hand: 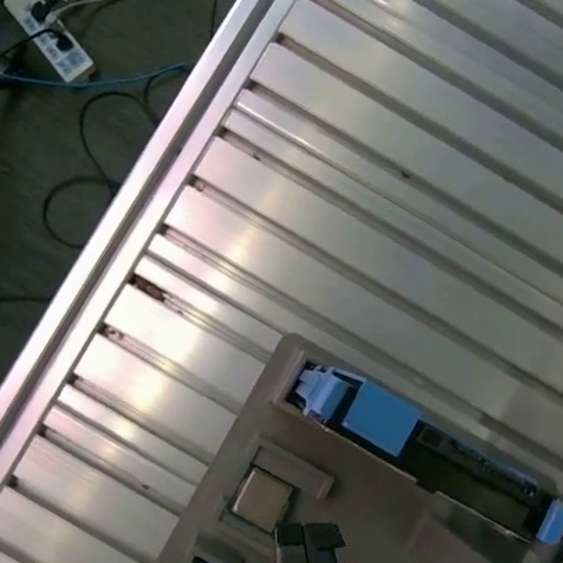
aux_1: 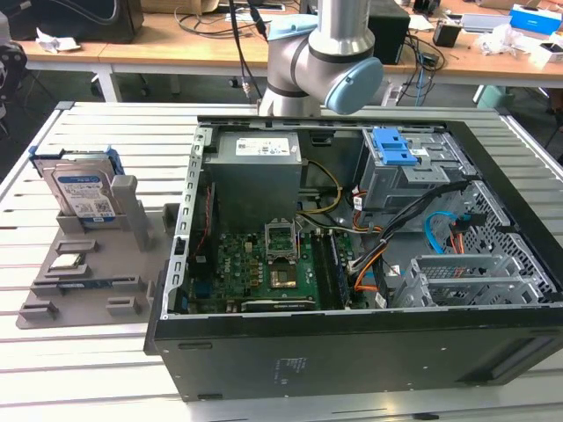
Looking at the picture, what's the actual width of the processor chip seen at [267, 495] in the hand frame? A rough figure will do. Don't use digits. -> Three centimetres
